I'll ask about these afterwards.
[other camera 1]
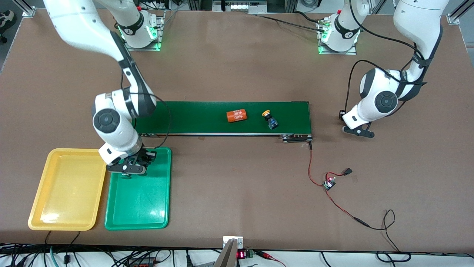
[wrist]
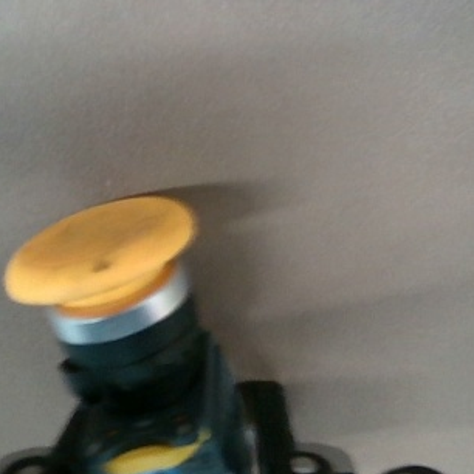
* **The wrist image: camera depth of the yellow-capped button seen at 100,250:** 4 inches
